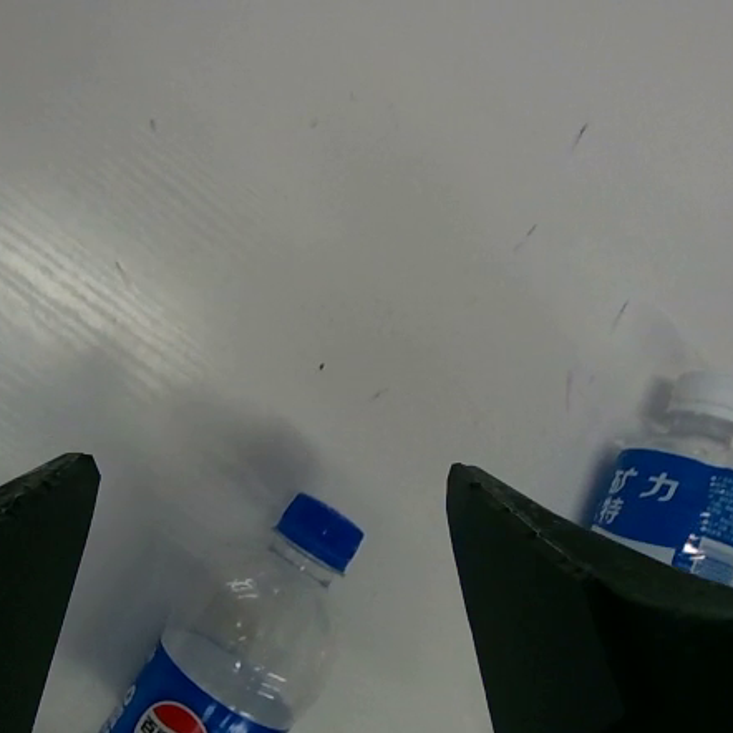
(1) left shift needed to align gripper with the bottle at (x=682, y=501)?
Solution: no
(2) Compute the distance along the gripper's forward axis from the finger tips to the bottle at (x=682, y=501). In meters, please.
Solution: Along the gripper's pointing direction, the bottle at (x=682, y=501) lies ahead of the fingertips by 0.056 meters.
